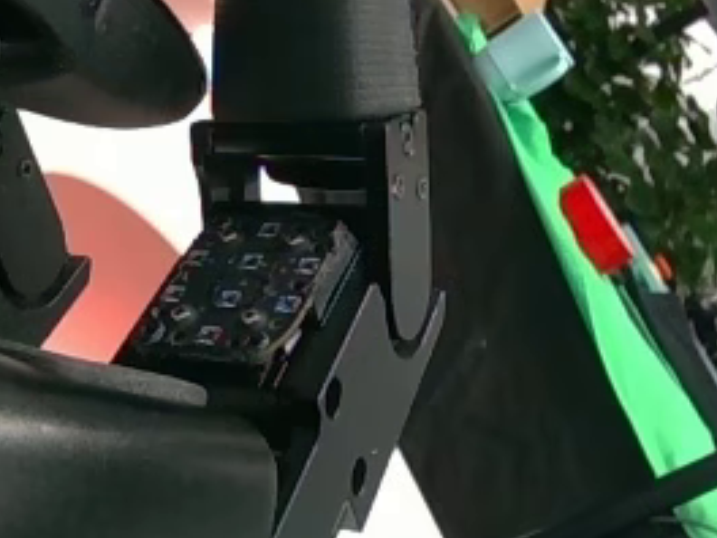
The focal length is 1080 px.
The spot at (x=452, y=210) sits 1.063 meters from the camera.
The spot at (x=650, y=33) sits 4.019 meters from the camera.
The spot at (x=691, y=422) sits 1.031 meters from the camera.
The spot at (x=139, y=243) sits 0.296 meters from the camera.
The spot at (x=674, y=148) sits 4.053 meters from the camera.
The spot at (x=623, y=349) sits 0.979 meters from the camera.
